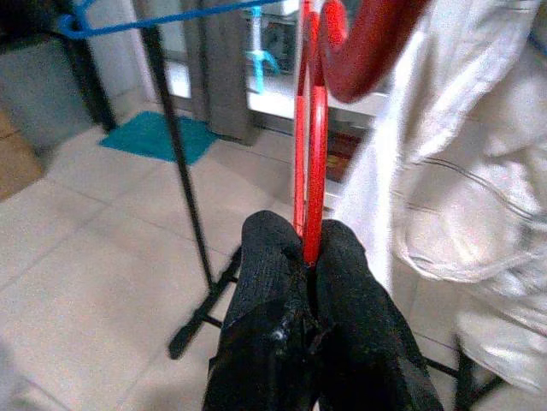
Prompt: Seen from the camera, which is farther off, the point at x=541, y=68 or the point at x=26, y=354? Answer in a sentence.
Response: The point at x=26, y=354 lies farther out.

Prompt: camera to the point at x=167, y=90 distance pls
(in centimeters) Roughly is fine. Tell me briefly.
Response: 61 cm, roughly.

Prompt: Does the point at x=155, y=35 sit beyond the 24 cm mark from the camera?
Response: yes

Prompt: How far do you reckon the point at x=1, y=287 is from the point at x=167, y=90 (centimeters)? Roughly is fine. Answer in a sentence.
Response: It comes to 85 cm.

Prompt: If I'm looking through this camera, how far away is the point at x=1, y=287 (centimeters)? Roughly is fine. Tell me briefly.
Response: Depth: 101 cm.

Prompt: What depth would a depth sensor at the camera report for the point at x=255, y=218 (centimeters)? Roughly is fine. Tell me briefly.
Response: Close to 9 cm.

